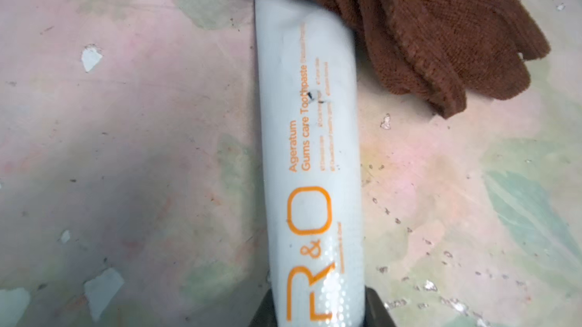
So in this frame, is the brown cloth at (419, 14) off to the left or the right of the gripper?
Right
which direction does the brown cloth at (419, 14) need to be dragged to reach the white toothpaste tube at (311, 144), right or left?
Left
In the camera image, is the brown cloth at (419, 14) up or down from the white toothpaste tube at (311, 144)?
Up
